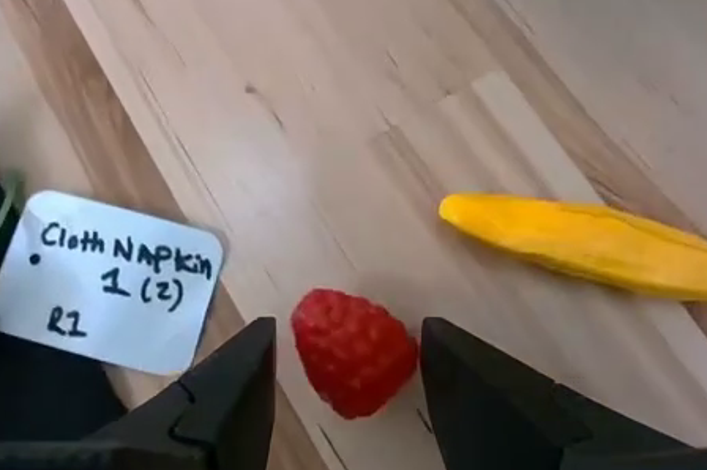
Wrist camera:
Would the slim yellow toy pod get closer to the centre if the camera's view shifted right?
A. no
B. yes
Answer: B.
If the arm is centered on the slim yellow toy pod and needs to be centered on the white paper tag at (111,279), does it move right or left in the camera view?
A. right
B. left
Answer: B.
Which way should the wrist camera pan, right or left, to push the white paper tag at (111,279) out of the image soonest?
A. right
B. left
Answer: A.
